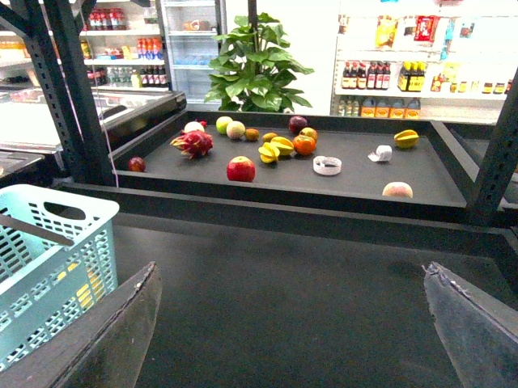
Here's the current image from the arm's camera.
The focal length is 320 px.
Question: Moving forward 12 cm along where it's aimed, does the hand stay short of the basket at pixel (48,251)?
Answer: Yes

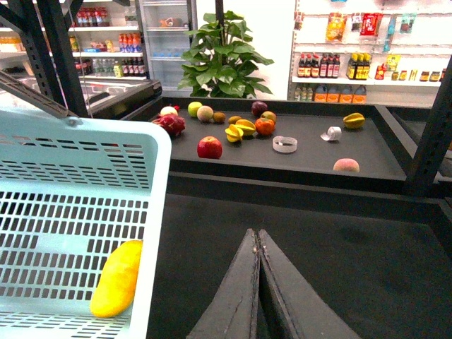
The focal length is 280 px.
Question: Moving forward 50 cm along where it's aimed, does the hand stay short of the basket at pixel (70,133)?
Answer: No

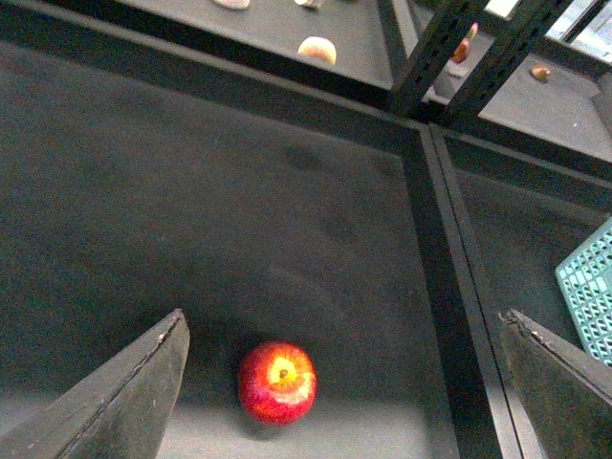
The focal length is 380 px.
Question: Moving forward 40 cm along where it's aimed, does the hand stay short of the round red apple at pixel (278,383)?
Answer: No

